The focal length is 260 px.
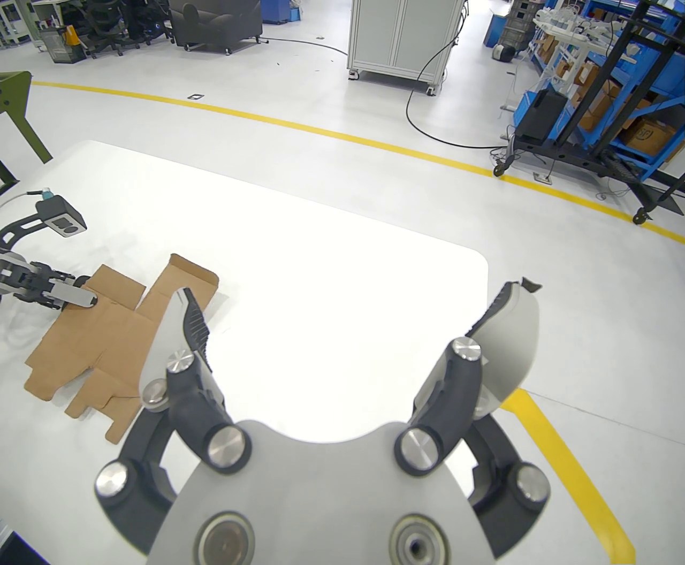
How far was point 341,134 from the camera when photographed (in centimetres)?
186.5

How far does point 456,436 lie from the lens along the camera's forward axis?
0.062 meters

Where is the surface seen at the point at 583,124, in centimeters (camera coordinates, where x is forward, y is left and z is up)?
(159.5, -169.9, 96.5)

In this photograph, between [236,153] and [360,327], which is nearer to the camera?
[360,327]

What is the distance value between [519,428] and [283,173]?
1.631 meters

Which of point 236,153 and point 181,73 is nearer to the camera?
point 236,153

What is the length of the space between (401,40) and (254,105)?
1.332m

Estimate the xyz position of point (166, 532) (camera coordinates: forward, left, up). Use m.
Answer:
(0.045, 0.032, -0.052)

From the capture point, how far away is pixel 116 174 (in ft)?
1.785

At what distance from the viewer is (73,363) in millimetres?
303

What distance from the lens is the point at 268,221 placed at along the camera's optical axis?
488mm

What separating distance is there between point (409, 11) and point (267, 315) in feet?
8.547

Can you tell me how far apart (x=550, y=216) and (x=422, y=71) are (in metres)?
1.672

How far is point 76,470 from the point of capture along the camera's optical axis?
25.8 centimetres

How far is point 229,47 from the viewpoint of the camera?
282.3cm

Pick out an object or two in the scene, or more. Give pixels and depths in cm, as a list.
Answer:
- carton (100, 342): 32.2 cm

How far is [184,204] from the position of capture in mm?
504

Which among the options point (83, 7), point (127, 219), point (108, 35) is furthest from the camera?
point (108, 35)
